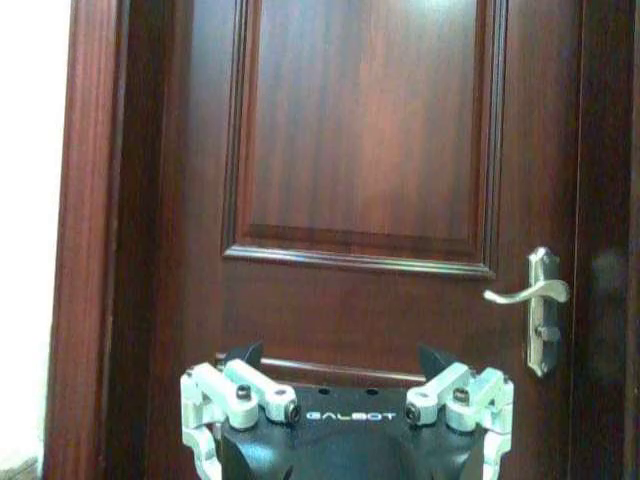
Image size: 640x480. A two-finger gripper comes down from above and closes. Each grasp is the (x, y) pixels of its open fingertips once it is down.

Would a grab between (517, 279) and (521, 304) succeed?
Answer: Yes

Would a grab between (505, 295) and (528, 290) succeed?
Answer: No

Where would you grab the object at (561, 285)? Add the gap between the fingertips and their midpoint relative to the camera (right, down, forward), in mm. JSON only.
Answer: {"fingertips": [[518, 275], [519, 307]], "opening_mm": 37, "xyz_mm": [296, 55, 491]}

